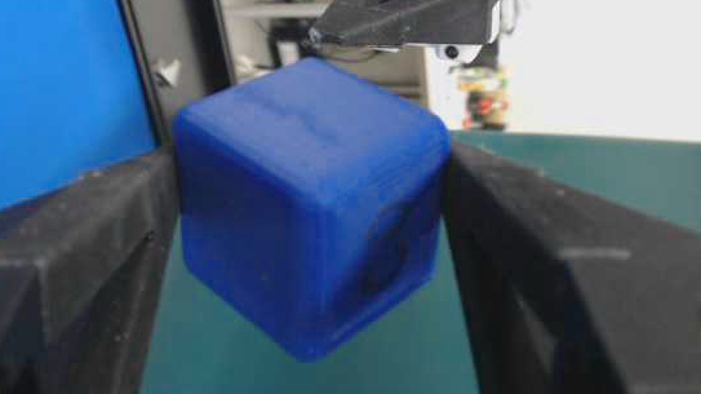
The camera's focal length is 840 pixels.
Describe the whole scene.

A blue block with rounded edges sits between two dark gripper fingers, above a dark green surface. Behind it are a bright blue panel at the left, a pale area at the upper right and some blurry clutter. Part of a dark mechanical device pokes in at the top.

What's the z-distance of the block at [310, 207] from the camera? Roughly is fine.

13cm.

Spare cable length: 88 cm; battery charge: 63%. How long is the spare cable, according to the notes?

The spare cable is 88 cm long.

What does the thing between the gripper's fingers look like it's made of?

Probably plastic

Edge to edge, how wide is the block at [310, 207]? Roughly is fine.

My estimate is 5cm.

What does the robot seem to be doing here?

Gripping or picking something up

